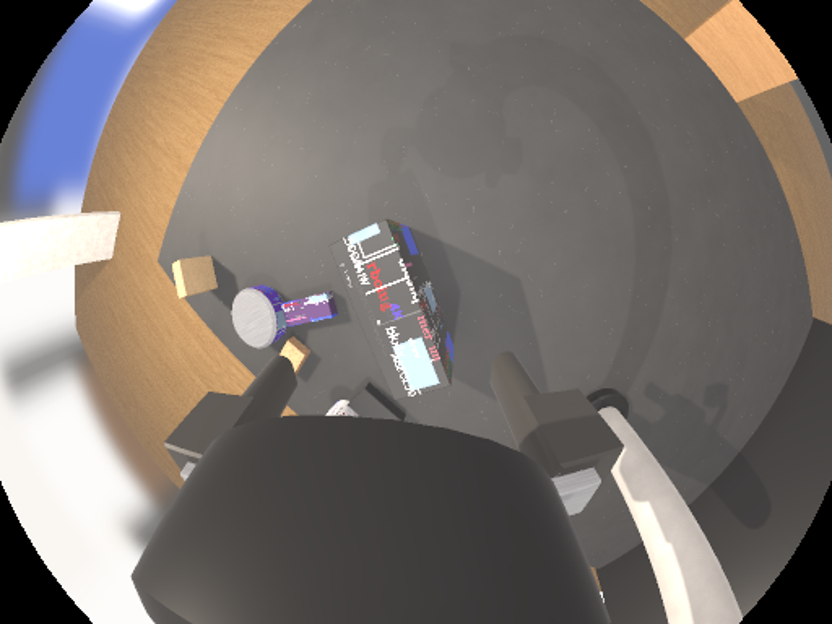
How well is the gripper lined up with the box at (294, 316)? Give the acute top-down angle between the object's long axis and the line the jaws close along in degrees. ~11°
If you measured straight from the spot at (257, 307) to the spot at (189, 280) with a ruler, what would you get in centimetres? ~13 cm
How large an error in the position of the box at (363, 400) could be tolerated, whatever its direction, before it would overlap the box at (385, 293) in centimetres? ~7 cm
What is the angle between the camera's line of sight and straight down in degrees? ~16°
